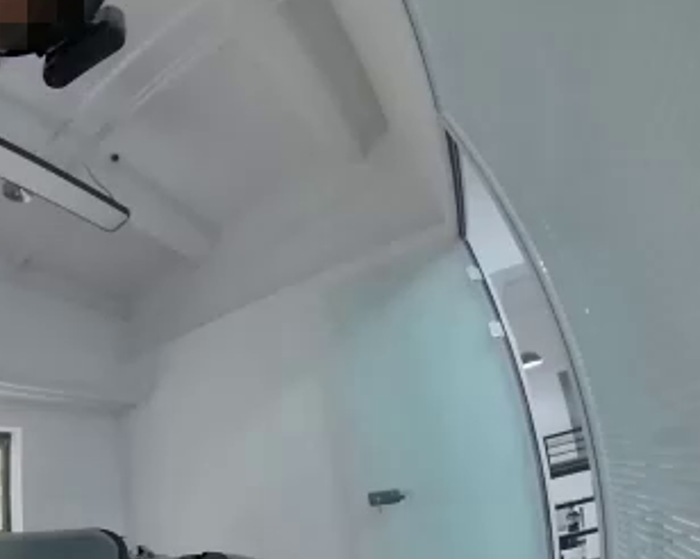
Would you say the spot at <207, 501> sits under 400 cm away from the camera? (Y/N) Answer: Y
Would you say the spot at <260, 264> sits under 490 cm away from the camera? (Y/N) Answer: Y
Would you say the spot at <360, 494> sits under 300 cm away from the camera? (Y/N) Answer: Y
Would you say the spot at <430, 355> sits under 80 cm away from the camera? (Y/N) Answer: N
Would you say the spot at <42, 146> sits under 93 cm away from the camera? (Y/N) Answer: N
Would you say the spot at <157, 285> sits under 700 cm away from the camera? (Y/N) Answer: Y
